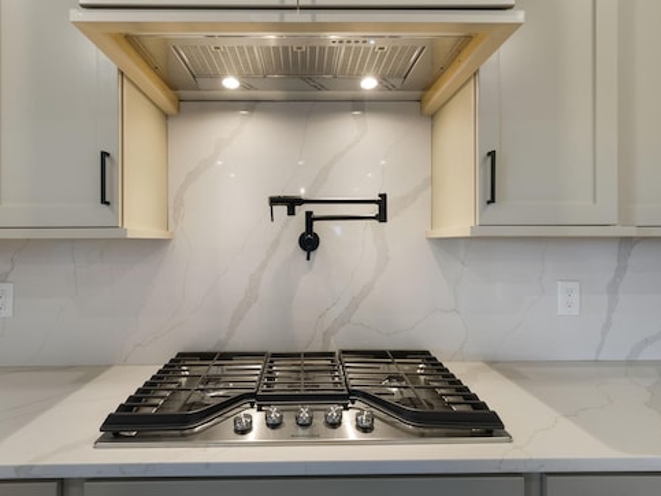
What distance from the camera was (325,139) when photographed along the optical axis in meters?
1.53

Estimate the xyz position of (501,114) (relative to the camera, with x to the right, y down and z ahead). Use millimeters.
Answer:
(439, -343, 1204)

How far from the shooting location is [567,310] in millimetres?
1569

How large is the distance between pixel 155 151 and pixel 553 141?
114 centimetres

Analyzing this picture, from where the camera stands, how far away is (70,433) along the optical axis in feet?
3.04

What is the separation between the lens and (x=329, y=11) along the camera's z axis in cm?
97

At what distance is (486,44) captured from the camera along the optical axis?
3.46 feet

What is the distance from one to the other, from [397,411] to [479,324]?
687mm

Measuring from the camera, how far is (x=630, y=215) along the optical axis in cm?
128

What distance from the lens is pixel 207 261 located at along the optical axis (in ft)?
4.98

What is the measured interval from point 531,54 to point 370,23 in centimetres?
50

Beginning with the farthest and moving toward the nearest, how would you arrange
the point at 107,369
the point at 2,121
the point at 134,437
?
the point at 107,369, the point at 2,121, the point at 134,437

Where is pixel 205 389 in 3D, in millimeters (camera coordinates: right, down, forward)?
(-297, 337, 1092)

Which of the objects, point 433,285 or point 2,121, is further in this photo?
point 433,285

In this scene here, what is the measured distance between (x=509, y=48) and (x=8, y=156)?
1318mm

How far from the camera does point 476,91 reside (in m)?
1.20

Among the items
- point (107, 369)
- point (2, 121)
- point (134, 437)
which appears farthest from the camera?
point (107, 369)

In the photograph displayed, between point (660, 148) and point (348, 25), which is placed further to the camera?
point (660, 148)

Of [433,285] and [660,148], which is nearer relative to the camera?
[660,148]

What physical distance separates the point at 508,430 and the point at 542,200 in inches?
23.4

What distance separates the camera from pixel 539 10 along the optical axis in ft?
3.97

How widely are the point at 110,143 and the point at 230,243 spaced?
0.50 m

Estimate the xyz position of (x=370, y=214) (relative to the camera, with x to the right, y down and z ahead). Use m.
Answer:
(0.13, -0.11, 1.53)
